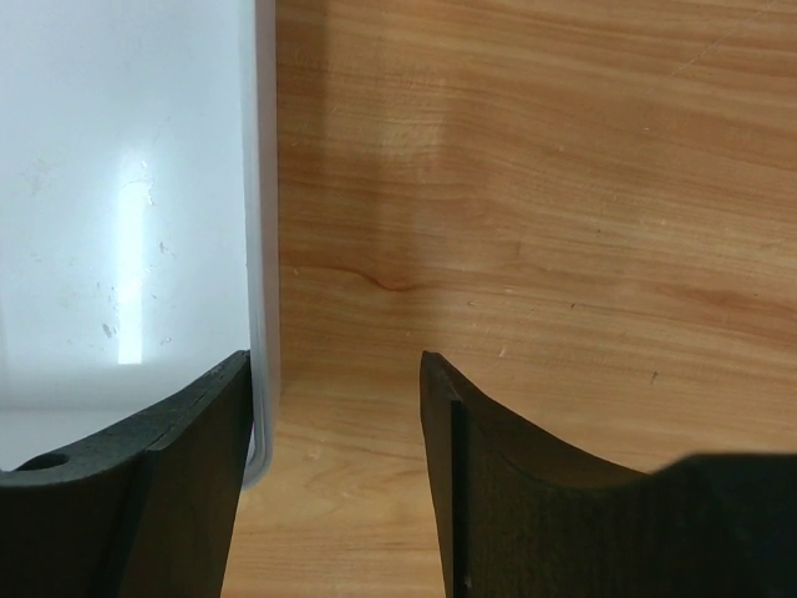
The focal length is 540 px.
Operator: Do we move right or left to line up with the white tray @ (57, 125)? Reply in plain English.
Robot: With respect to the fingers, the white tray @ (57, 125) is located on the left.
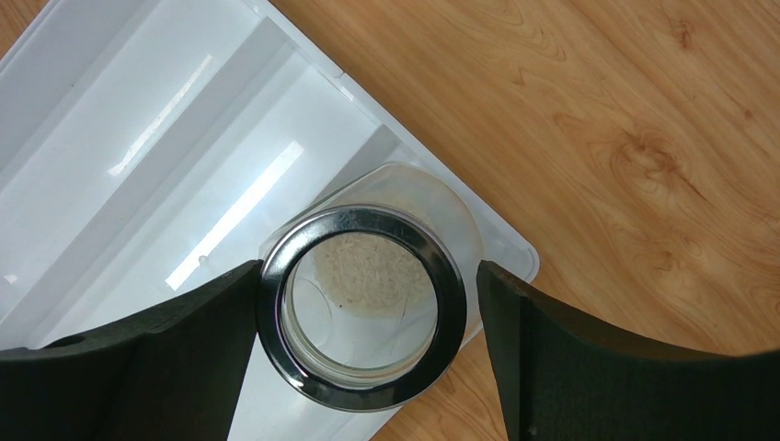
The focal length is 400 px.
Operator: Do we move right or left to line up with the white tray @ (185, 119)? Reply in plain English.
Robot: With respect to the fingers, the white tray @ (185, 119) is located on the left.
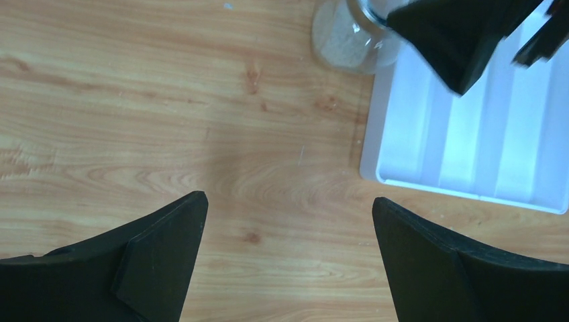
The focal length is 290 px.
Operator: Do we move right or left to line up with the white tray @ (475, 145)? Reply in plain English.
Robot: With respect to the fingers, the white tray @ (475, 145) is located on the right.
